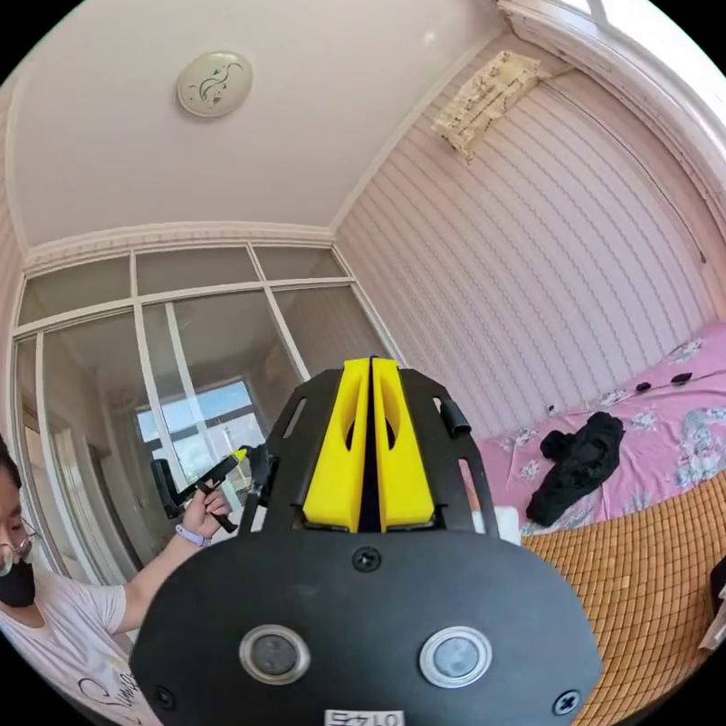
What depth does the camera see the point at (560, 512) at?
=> 0.618 m
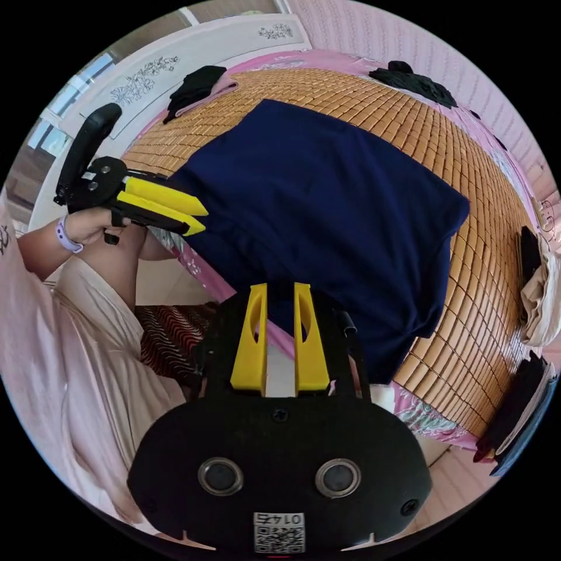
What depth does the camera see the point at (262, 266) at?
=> 0.170 m
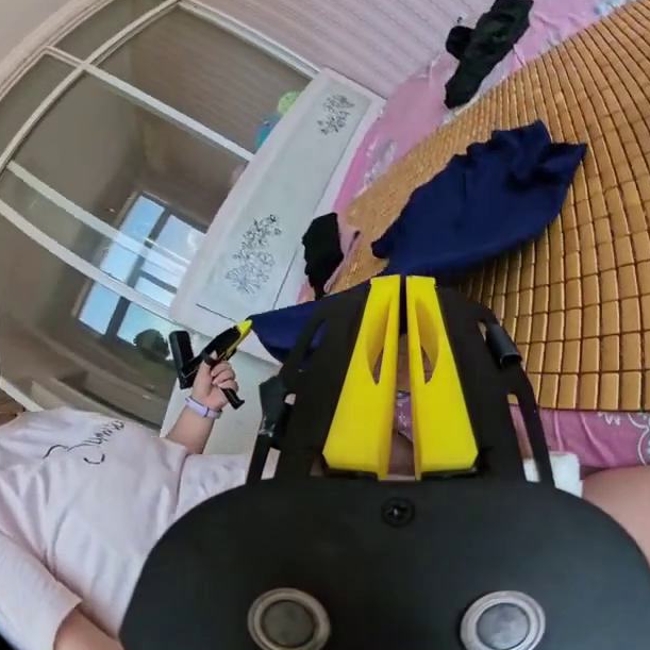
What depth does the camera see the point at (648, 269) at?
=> 0.167 m
